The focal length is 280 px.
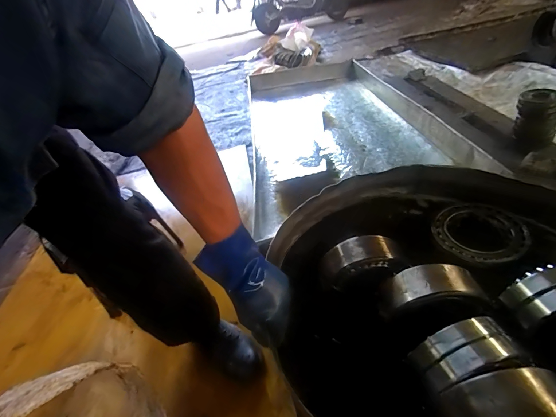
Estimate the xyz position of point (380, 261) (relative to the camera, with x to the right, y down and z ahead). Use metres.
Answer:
(0.187, 0.096, 0.517)

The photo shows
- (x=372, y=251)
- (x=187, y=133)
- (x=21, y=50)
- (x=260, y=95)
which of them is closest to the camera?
(x=21, y=50)

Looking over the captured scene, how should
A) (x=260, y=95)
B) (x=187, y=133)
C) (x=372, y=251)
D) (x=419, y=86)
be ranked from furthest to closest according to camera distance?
(x=260, y=95) → (x=419, y=86) → (x=372, y=251) → (x=187, y=133)

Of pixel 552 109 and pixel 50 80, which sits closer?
pixel 50 80

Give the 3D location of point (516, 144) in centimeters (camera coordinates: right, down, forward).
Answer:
(95.2, -25.6, 112.8)

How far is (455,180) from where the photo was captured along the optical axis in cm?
64.6

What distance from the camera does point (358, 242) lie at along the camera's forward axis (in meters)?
0.54

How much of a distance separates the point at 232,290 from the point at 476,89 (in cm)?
220.1

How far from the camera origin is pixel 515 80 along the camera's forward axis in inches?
75.08

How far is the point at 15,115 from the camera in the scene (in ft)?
0.64

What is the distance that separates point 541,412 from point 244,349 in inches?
24.47

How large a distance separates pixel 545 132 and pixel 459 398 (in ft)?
3.71

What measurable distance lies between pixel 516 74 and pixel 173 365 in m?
2.60

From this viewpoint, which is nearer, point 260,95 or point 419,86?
point 419,86

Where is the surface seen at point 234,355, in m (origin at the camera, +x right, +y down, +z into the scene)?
(-0.118, 0.395, 0.760)

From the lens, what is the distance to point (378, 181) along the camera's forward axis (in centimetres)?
70.4

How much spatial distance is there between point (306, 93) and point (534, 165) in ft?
4.63

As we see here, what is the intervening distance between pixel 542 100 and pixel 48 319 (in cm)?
198.0

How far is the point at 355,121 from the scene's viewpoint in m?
1.55

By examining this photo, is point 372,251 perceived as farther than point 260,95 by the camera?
No

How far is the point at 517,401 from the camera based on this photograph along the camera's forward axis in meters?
0.32

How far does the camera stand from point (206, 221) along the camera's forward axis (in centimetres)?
38.5

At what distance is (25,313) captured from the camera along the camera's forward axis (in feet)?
3.55
